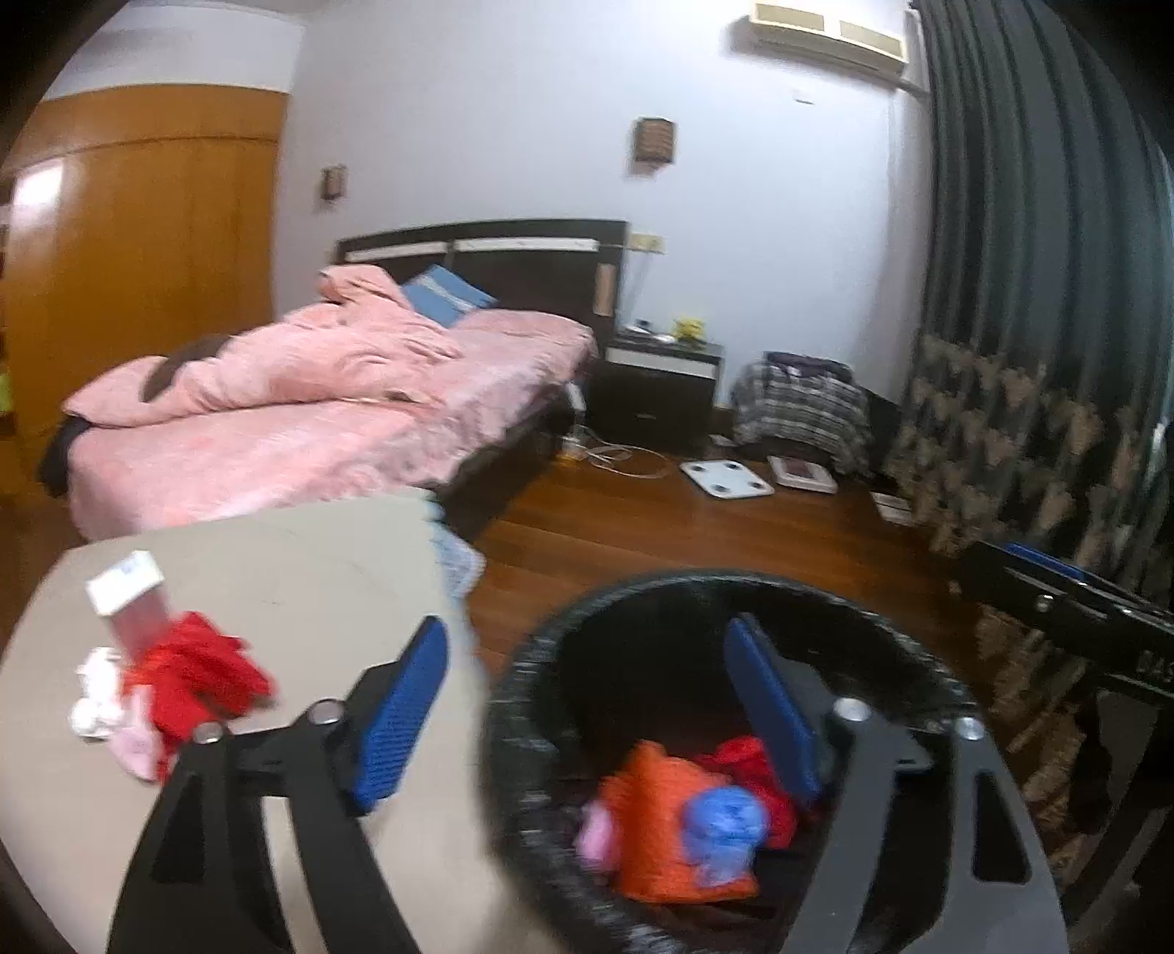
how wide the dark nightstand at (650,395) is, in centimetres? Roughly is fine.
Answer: About 53 cm
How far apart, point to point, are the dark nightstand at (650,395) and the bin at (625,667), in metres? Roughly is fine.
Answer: About 1.65 m
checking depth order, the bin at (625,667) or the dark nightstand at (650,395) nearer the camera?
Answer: The bin
